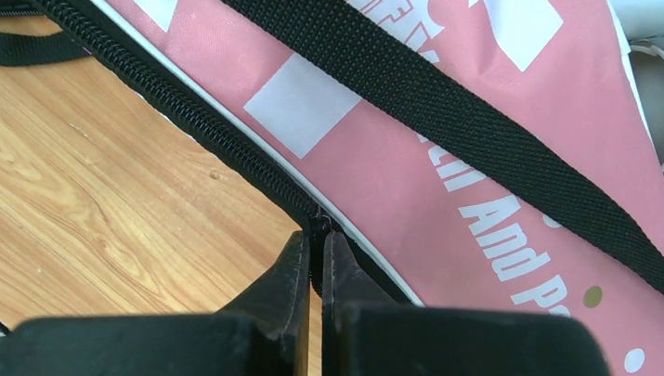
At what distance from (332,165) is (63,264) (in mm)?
182

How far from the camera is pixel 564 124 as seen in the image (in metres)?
0.144

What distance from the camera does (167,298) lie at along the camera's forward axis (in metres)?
0.221

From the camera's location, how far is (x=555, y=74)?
0.142 meters

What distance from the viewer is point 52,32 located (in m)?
0.222

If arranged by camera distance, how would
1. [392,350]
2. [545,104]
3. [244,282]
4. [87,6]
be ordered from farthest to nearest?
[244,282], [545,104], [87,6], [392,350]

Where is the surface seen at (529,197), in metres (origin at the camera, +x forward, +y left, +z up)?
(0.144, -0.070, -0.003)

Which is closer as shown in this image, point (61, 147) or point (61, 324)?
point (61, 324)

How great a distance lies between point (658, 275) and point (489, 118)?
3.56 inches

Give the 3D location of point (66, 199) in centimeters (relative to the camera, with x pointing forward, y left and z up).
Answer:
(22.2, 15.3, -0.6)

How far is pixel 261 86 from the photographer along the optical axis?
0.130 meters

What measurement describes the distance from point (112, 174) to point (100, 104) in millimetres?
41

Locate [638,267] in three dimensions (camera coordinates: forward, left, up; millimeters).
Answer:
(151, -114, -30)

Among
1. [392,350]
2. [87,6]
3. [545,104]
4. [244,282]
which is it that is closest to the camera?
[392,350]

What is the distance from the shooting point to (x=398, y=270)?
15.0 cm

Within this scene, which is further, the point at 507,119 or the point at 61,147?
the point at 61,147

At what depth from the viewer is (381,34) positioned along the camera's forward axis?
0.125 metres

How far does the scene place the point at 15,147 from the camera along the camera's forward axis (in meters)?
0.222

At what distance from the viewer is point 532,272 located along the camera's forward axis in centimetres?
15.3

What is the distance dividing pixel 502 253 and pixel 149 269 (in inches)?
7.21

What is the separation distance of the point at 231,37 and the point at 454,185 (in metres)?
0.091

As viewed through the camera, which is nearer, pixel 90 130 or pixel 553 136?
pixel 553 136

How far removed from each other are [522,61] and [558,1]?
0.077 feet
